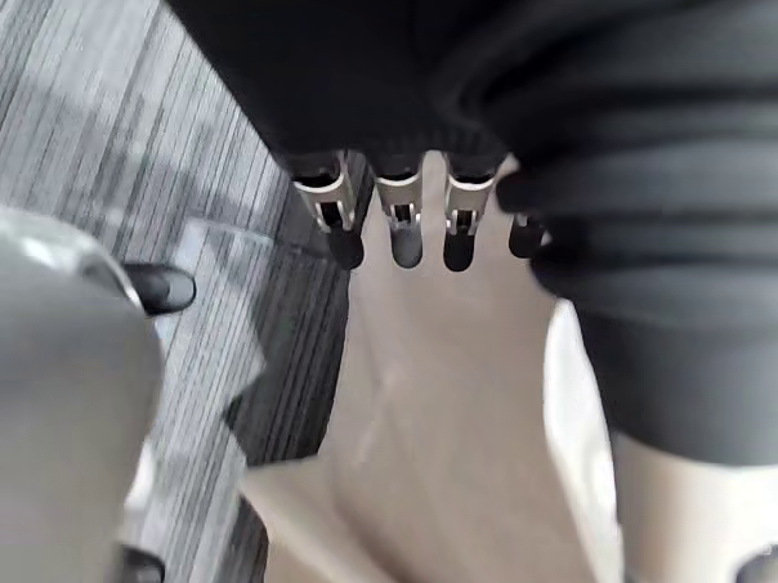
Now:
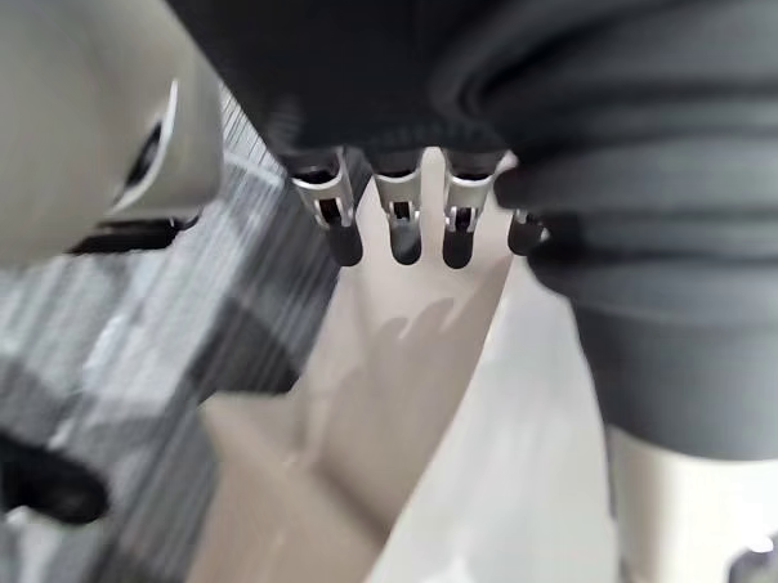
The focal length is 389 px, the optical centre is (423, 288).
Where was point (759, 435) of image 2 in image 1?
on the gripper
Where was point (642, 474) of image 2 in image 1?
on the gripper
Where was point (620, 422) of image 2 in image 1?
on the gripper
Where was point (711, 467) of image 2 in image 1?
on the gripper
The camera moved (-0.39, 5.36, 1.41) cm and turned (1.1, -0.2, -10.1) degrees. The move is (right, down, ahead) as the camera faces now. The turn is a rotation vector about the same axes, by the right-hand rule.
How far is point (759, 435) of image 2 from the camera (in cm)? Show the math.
Same point in image 1: it moves with the camera, so can't triangulate
Estimated depth ~ 5.8 cm
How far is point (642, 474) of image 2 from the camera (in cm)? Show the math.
Same point in image 1: it moves with the camera, so can't triangulate
Estimated depth ~ 7.2 cm
